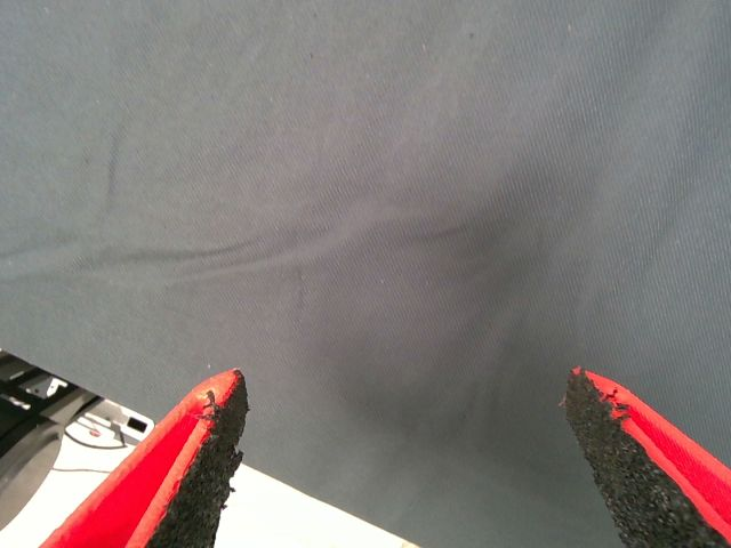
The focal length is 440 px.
For this image, determine the depth of the spot at (55, 34). A rough figure will do.
139 mm
Please report the distance between the lens and the spot at (588, 323). A rough figure will do.
161 mm
I'd like the distance from the camera to the spot at (382, 267). A rough figure will do.
159 mm
The spot at (578, 428) or the spot at (361, 23), farther from camera?
The spot at (361, 23)
How much distance separates the camera from the spot at (40, 81)? A rough figure will do.
144 mm
